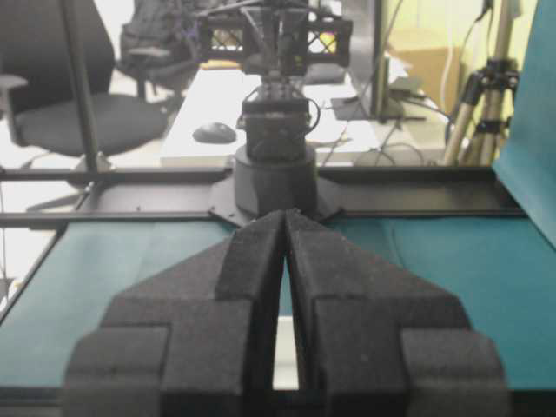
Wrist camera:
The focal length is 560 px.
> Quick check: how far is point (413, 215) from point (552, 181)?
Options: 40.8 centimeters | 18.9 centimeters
18.9 centimeters
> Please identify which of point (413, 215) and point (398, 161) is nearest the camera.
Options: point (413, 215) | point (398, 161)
point (413, 215)
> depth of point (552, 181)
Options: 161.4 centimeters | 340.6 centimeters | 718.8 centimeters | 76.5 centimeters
76.5 centimeters
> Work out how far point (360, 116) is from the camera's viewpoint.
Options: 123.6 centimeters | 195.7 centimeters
123.6 centimeters
